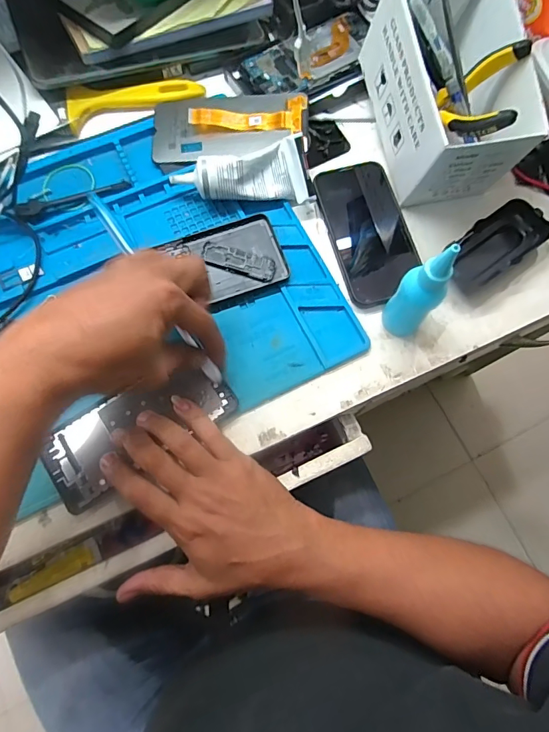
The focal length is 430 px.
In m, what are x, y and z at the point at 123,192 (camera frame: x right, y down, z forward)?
(-0.150, -0.173, 0.429)

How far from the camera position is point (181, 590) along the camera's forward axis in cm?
34.0

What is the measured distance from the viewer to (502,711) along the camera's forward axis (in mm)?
243

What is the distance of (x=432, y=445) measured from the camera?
1.118 m

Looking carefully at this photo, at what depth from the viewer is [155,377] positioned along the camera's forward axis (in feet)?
0.987

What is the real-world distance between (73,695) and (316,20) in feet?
2.574

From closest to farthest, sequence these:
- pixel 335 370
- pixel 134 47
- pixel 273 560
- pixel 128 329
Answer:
pixel 128 329, pixel 273 560, pixel 335 370, pixel 134 47

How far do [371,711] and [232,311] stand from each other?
31.1cm

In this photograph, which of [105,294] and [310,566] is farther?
[310,566]

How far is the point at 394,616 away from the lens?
1.105 ft

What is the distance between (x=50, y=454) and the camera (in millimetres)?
355

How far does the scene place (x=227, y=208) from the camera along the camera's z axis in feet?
1.418

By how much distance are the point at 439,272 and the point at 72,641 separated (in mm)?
548

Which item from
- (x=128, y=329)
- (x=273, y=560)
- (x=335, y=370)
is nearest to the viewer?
(x=128, y=329)

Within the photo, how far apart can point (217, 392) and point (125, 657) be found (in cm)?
33.9

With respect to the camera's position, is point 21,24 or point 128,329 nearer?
point 128,329

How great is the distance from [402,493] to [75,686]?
0.857 m

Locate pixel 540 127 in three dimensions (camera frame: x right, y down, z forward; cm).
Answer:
(22.3, -20.0, 36.1)

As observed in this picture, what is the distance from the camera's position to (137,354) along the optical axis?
278 mm

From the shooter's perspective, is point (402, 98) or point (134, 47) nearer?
point (402, 98)

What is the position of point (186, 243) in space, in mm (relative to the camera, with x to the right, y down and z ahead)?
(-84, -117, 412)

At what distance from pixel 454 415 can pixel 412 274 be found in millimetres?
886

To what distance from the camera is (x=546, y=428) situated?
3.895ft
